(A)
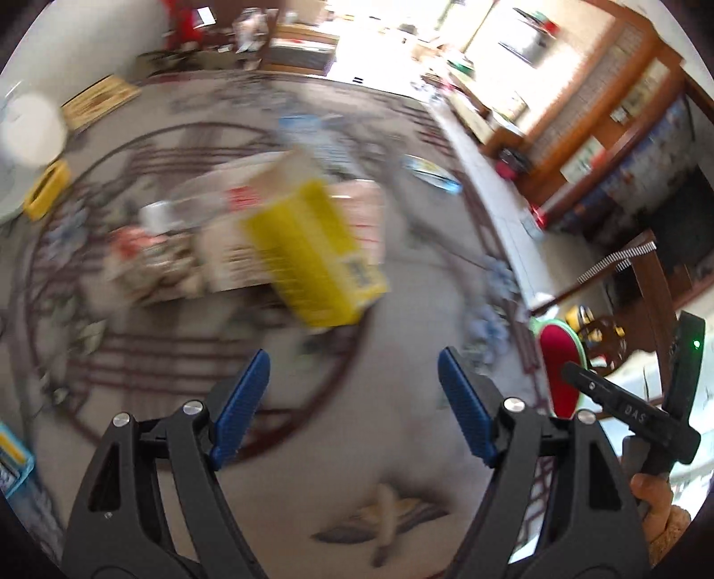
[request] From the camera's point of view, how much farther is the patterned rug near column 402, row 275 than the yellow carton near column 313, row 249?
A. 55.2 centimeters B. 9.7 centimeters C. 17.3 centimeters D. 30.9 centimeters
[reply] B
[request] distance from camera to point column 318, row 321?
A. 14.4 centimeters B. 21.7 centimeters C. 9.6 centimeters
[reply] B
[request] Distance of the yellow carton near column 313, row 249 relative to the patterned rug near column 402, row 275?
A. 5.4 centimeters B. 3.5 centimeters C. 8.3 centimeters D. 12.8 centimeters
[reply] D
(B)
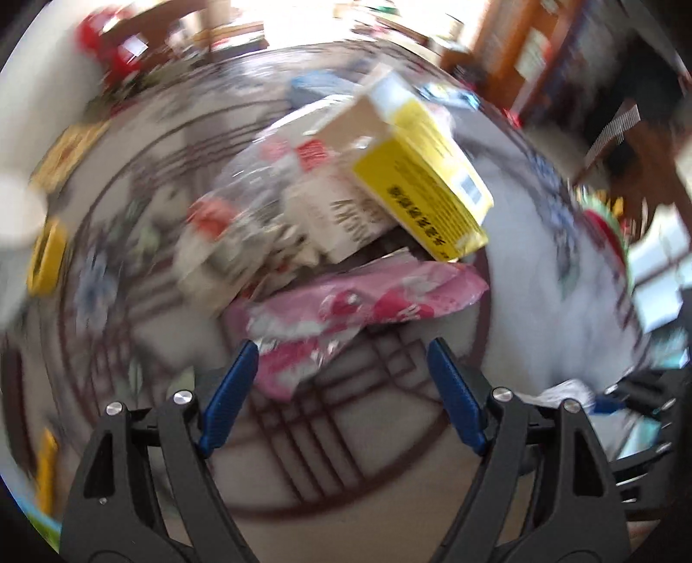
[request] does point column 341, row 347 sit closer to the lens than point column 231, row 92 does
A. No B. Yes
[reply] B
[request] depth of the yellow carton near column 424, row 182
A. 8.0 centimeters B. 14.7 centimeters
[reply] B
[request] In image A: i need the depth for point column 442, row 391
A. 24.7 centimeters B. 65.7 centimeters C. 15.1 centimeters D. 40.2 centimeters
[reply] A
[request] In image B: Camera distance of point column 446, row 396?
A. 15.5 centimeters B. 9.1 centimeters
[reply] B
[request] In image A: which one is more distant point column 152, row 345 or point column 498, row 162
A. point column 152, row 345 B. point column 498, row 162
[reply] B
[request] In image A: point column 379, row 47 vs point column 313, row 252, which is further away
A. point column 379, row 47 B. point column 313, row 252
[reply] A
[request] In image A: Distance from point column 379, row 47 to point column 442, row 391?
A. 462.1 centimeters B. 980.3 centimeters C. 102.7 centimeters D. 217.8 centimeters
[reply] A
